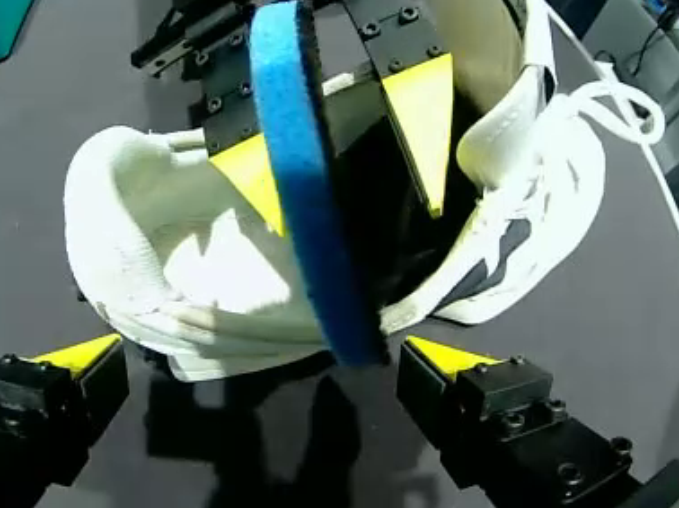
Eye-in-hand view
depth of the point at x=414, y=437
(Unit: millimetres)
181 millimeters
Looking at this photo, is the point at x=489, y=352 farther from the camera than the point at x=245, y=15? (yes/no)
yes
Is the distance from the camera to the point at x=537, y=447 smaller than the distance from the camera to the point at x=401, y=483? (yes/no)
yes
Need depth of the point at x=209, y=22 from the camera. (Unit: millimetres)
114 millimeters
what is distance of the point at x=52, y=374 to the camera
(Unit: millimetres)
60 millimeters
